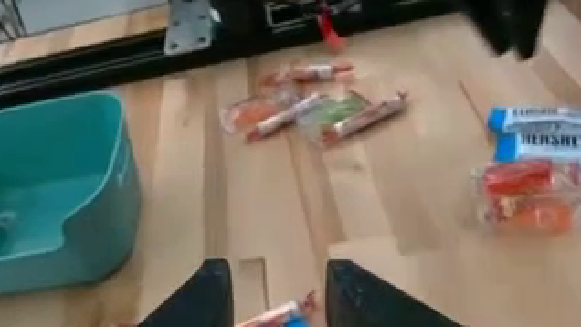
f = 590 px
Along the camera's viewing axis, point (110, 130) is 46.7 centimeters out.
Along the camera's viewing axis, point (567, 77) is 50.7 centimeters out.
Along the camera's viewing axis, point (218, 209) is 45.1 centimeters out.
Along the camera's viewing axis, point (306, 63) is 59.5 centimeters out.
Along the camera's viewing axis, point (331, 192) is 44.6 centimeters out.
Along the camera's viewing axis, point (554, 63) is 52.6 centimeters out.
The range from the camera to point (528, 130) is 45.1 centimeters.
